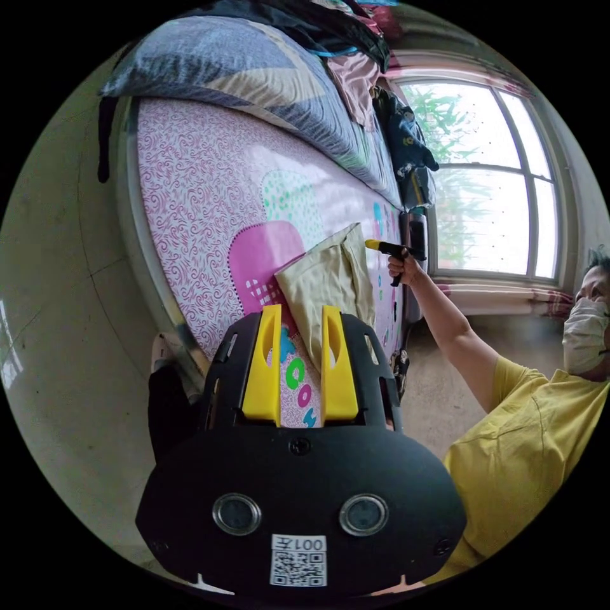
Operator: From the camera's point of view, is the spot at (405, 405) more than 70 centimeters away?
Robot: yes
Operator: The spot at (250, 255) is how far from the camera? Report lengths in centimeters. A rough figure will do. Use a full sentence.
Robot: From where the picture was taken, the spot at (250, 255) is about 18 centimeters away.
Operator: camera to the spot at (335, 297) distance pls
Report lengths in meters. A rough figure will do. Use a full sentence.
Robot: Along the camera's viewing axis, the spot at (335, 297) is 0.35 meters out.
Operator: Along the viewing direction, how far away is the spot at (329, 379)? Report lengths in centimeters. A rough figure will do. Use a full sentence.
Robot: Along the camera's viewing axis, the spot at (329, 379) is 8 centimeters out.
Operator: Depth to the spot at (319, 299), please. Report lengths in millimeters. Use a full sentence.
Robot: Measured from the camera, the spot at (319, 299) is 301 millimeters away.
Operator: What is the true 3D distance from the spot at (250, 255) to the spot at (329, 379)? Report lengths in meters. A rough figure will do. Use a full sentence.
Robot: In the real scene, the spot at (250, 255) and the spot at (329, 379) are separated by 0.16 meters, point to point.
